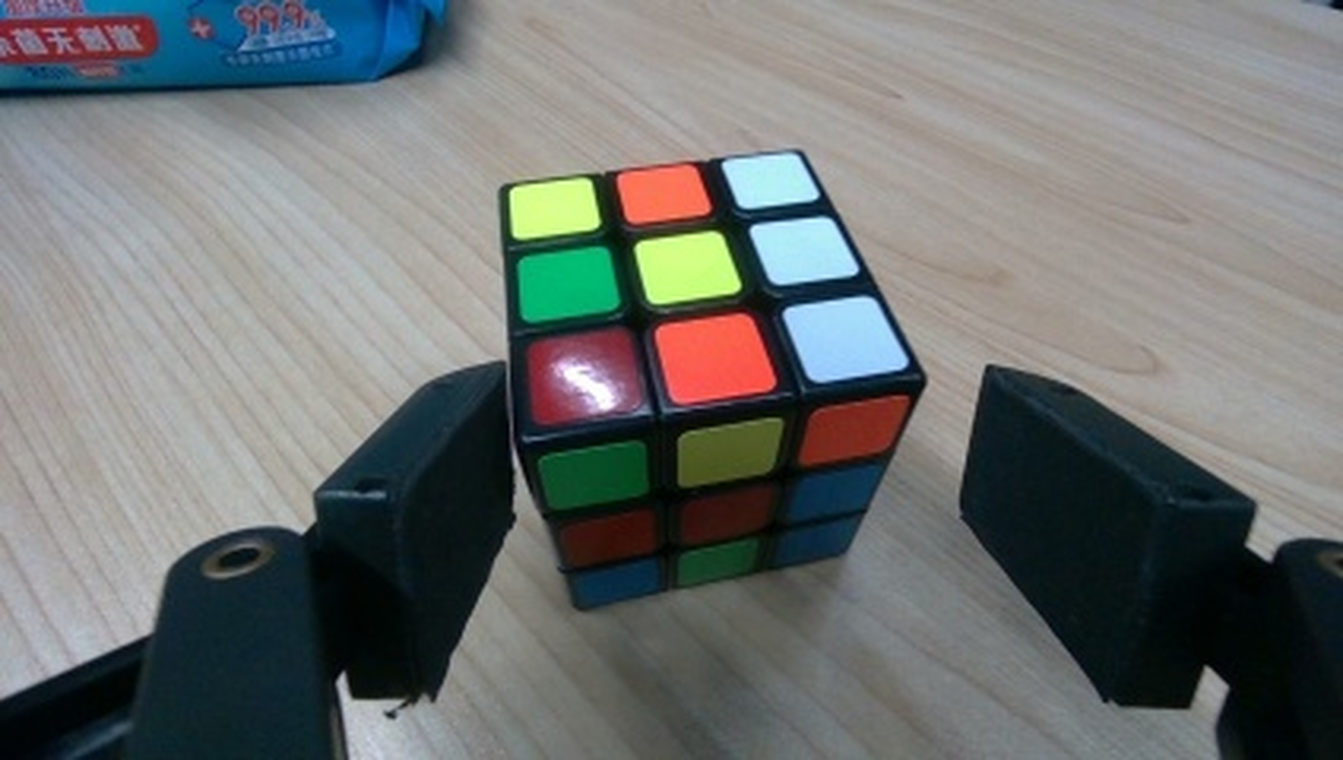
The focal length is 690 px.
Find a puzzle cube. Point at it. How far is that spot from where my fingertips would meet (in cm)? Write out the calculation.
Where the fingertips would meet: pixel (724, 419), depth ≈ 11.2 cm
Puzzle cube: pixel (714, 375), depth ≈ 7.7 cm
Ahead = object depth − fingertip depth = 7.7 − 11.2 = -3.5 cm
Right of the fingertips ≈ -0.4 cm
Down from the fingertips ≈ -0.7 cm
Total distance = √(ahead² + right² + down²) = √((-3.5)² + (-0.4)² + (-0.7)²) = 3.6 cm
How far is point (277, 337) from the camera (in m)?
0.17
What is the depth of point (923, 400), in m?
0.16
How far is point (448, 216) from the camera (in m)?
0.20
